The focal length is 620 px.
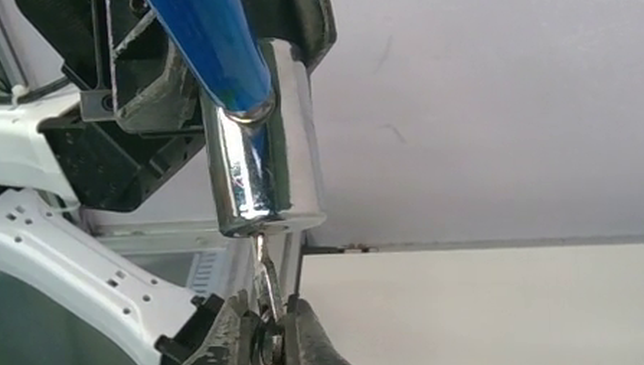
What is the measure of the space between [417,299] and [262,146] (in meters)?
0.566

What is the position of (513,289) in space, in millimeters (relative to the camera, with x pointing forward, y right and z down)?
(663, 201, 113)

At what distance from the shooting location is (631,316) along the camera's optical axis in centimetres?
61.8

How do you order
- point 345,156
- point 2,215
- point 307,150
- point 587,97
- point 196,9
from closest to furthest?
point 196,9
point 307,150
point 2,215
point 587,97
point 345,156

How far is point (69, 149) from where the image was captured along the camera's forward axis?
1.117ft

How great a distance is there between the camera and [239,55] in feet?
0.325

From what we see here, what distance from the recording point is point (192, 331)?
1.518 ft

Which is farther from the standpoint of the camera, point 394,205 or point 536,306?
point 394,205

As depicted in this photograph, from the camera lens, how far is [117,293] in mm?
464

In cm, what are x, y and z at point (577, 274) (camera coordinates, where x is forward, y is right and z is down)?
(67.2, 26.9, 9.9)

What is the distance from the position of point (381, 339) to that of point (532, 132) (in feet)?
0.927

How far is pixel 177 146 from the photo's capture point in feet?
1.102

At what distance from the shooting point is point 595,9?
0.623 m

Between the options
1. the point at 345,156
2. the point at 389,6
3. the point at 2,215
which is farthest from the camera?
the point at 345,156

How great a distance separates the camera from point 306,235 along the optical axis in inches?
31.23

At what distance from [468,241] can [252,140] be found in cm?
70.4

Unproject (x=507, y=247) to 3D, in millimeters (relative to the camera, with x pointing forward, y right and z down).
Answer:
(774, 226, 81)

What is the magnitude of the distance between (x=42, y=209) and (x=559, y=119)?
0.528m

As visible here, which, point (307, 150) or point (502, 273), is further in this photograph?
point (502, 273)

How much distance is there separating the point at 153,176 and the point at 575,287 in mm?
494

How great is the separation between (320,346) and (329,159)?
25.02 inches

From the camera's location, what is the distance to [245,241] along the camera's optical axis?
2.510 ft

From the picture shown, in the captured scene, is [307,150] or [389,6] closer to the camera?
[307,150]
